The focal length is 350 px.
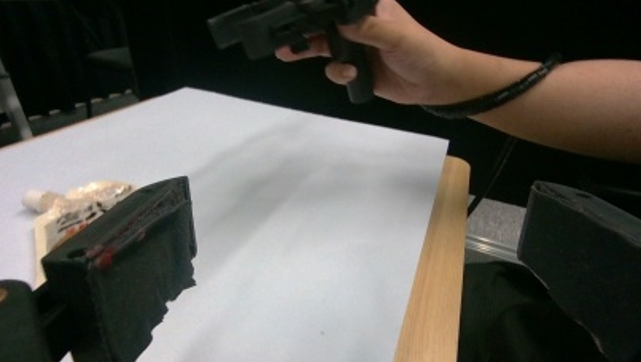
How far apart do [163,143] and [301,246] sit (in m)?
0.274

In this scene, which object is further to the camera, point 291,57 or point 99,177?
point 99,177

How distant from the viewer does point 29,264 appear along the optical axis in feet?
0.887

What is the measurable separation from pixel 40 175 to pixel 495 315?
0.481 meters

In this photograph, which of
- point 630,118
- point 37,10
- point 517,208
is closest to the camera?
point 630,118

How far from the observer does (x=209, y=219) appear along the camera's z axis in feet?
1.092

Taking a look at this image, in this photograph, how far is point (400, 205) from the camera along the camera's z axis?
376 millimetres

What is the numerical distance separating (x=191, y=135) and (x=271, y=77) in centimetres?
88.9

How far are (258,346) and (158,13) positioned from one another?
1.500 meters

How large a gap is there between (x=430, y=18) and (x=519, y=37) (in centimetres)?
24.3

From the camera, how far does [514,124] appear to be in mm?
321

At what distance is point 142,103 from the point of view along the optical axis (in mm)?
590

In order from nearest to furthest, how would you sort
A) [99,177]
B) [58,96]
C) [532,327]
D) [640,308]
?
[640,308]
[532,327]
[99,177]
[58,96]

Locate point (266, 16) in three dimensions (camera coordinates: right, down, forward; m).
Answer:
(-0.034, -0.105, 0.219)

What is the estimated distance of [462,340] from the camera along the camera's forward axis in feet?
0.878

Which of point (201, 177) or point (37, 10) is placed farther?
point (37, 10)

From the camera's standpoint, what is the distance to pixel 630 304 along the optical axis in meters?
0.064

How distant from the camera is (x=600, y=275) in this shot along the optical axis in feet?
0.231

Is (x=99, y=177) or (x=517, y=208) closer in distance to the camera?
(x=99, y=177)

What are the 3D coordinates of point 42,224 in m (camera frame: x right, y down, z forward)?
(-0.242, 0.038, 0.300)

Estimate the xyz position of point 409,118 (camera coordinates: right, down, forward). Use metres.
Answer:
(0.299, -0.211, 1.158)

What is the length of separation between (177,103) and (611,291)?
25.00 inches

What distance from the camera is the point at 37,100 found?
6.505 ft
